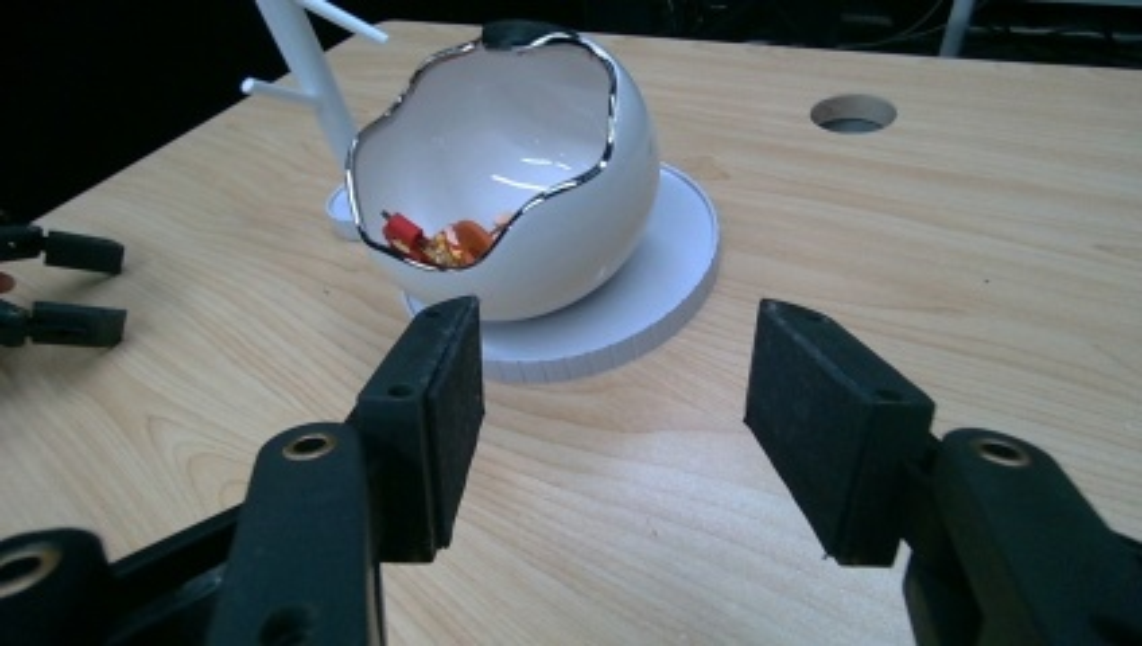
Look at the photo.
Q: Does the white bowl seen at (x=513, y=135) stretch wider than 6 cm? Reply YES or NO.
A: YES
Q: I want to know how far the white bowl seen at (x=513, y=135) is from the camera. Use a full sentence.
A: Seen from the camera, the white bowl seen at (x=513, y=135) lies at a depth of 295 mm.
